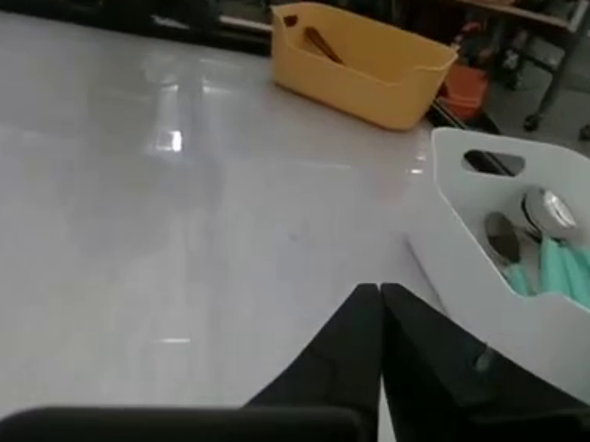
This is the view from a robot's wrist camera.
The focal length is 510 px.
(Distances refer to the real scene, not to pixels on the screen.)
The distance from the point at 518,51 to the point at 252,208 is 158.8 inches.
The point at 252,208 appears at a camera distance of 14.4 inches.
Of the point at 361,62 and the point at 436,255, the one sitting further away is the point at 361,62.
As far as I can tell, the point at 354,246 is 13.9 inches from the camera.
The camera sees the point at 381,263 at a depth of 13.5 inches.
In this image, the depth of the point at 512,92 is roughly 155.4 inches.
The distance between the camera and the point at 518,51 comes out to 148.4 inches.
